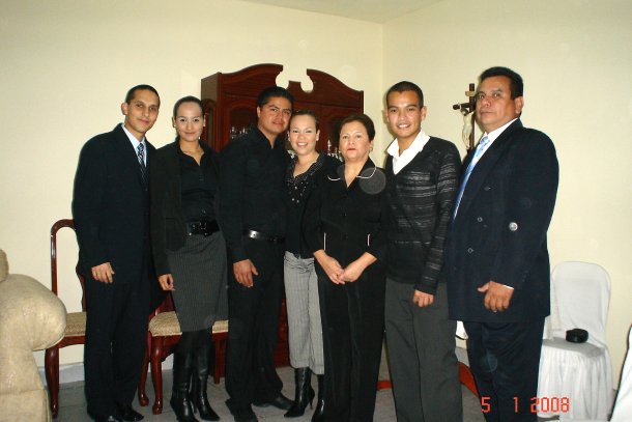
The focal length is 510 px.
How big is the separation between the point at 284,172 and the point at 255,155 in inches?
7.0

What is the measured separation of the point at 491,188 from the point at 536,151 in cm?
21

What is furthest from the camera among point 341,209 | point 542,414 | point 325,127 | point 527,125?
point 325,127

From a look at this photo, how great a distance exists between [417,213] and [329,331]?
25.9 inches

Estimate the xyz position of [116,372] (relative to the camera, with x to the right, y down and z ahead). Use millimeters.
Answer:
(-1048, 850, 2701)

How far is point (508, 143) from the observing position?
201 centimetres

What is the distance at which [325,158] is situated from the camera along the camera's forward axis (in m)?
2.52

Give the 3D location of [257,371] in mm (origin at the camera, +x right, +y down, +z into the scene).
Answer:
(-322, 884, 2830)

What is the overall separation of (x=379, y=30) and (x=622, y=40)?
223 centimetres

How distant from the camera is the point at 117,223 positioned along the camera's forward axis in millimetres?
2531

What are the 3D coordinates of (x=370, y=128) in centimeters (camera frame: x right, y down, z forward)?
(24, -37, 231)

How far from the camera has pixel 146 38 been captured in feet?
11.9

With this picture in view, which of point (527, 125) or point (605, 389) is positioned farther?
point (527, 125)

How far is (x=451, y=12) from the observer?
12.6 feet

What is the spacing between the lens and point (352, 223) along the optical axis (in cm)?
224

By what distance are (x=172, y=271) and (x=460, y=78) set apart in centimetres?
251

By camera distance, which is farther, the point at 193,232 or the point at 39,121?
the point at 39,121

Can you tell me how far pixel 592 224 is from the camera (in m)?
2.96

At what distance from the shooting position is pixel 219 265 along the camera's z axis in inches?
101

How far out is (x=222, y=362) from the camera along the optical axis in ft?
10.9

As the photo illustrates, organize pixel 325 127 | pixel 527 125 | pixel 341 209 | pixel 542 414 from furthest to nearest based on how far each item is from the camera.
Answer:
1. pixel 325 127
2. pixel 527 125
3. pixel 542 414
4. pixel 341 209

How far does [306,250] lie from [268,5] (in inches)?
96.2

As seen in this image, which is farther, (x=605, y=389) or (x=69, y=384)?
(x=69, y=384)
